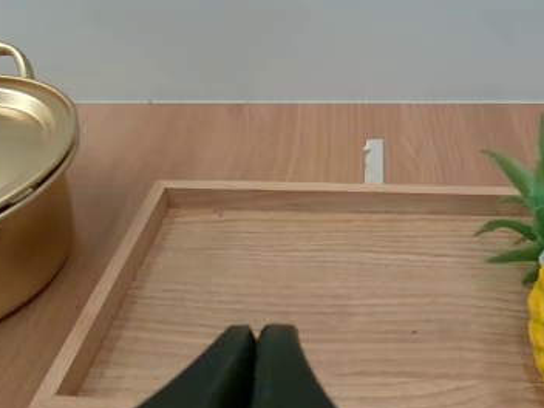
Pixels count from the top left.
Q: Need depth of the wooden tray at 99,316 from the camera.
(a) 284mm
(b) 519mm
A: (a) 284mm
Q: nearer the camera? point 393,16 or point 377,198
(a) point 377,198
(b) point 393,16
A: (a) point 377,198
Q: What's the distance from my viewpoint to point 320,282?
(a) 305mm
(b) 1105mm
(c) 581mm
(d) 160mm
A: (a) 305mm
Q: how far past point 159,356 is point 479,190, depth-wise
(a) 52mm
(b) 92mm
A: (a) 52mm
